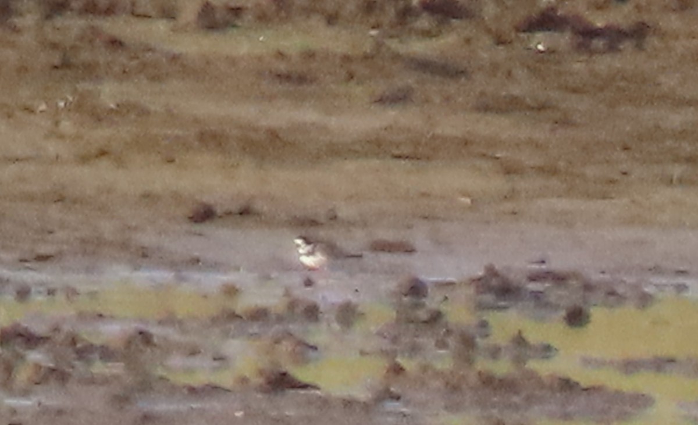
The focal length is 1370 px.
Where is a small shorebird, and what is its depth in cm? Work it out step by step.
Position in the image: (319, 253)
Edge pixels: (296, 248), (362, 256)
Apparent span = √((362 − 296)² + (256 − 248)²) = 66 px
Actual span ≈ 18.0 cm
Depth = focal length × actual span ÷ apparent span = 1370 × 18.0 ÷ 66 = 373.6 cm
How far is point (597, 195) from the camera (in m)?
3.590
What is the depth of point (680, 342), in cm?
369.1
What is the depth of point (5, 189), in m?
3.637
